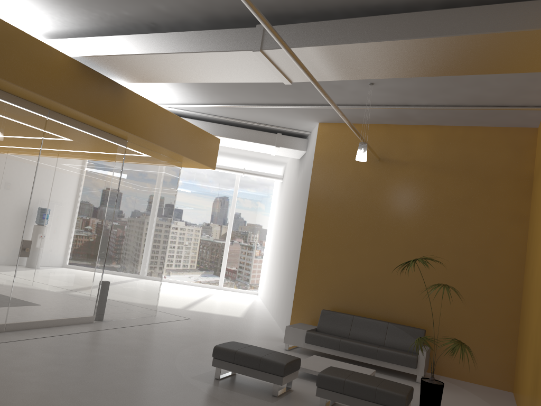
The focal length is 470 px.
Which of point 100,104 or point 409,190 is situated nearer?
point 100,104

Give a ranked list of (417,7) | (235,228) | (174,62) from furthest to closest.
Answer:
(235,228)
(174,62)
(417,7)

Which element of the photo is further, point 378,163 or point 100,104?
point 378,163

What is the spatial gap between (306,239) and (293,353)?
7.84 feet

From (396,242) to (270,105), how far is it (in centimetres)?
357

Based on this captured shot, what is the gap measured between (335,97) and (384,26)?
3238mm

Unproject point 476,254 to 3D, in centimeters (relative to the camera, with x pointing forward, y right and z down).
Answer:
(824, 363, 91)

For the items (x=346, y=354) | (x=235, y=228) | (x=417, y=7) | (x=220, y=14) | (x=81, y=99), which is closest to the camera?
(x=417, y=7)

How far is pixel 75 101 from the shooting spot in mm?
6805

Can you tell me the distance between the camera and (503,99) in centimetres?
715

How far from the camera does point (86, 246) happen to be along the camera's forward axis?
7903 millimetres

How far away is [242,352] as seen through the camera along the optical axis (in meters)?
5.82

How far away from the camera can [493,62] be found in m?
5.07

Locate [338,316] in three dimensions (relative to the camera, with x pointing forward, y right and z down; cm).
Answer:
(868, 126, 211)

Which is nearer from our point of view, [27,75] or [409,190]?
[27,75]

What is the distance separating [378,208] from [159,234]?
4.43 metres

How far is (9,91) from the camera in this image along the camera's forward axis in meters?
6.29

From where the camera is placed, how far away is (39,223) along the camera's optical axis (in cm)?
704

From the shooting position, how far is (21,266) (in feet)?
22.4

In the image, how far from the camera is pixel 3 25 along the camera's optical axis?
18.8 feet

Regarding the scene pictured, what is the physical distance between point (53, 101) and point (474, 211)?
7.08 metres

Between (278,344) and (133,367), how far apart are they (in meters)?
3.43

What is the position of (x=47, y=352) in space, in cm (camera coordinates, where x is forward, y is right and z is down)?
(599, -285, 191)
